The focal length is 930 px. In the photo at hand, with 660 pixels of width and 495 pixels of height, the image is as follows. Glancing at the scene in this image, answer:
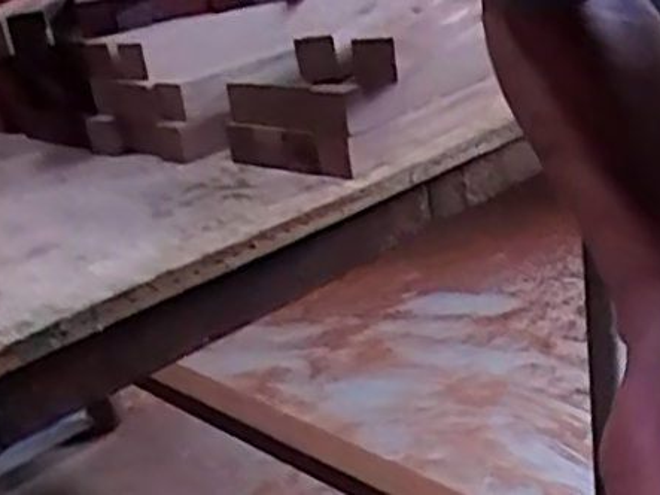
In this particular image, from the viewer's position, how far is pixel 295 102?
0.634m

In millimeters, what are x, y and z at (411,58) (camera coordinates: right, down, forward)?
(55, -126, 616)

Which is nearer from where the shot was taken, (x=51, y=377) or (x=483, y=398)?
(x=51, y=377)

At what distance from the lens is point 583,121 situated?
427 millimetres

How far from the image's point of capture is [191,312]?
0.529 m

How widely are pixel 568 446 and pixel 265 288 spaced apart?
109.6 centimetres

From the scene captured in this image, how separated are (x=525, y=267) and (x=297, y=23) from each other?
1381 millimetres

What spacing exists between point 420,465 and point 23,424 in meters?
1.119

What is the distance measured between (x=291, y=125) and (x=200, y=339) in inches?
6.90

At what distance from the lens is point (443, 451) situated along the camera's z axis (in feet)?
5.044

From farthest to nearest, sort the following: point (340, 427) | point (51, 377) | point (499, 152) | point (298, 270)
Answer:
point (340, 427) → point (499, 152) → point (298, 270) → point (51, 377)

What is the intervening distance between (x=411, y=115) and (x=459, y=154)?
4.6 centimetres

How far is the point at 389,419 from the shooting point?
1.662 meters

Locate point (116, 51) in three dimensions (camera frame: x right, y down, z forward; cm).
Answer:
(-17.1, -15.8, 74.9)

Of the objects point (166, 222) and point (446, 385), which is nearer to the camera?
point (166, 222)

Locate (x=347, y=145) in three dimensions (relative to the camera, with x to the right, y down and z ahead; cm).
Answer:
(1.2, -6.7, 60.7)

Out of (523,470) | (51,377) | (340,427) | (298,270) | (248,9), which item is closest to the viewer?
(51,377)

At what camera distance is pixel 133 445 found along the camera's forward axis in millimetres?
1567

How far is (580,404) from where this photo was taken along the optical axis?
1619 millimetres

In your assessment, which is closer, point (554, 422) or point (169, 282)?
point (169, 282)

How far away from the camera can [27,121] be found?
2.859 feet

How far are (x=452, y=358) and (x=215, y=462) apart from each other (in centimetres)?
54.8

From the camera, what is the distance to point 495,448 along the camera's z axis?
1557 millimetres
